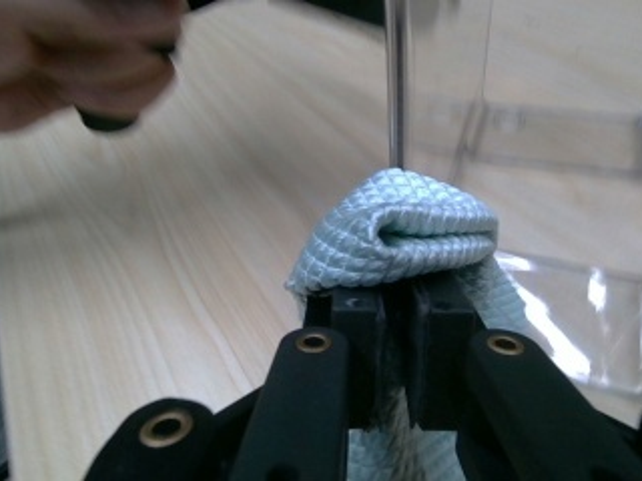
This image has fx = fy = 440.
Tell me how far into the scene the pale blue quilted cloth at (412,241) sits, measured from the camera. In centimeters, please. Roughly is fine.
That's 9 centimeters.
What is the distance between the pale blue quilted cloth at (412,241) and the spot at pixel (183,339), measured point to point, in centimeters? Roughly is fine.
Estimated: 12 centimeters.
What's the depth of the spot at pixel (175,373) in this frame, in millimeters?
Maybe 169 millimeters.
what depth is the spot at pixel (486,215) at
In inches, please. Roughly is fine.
Roughly 4 inches from the viewpoint.
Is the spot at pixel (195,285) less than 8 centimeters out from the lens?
No
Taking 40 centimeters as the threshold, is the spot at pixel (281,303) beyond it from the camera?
No
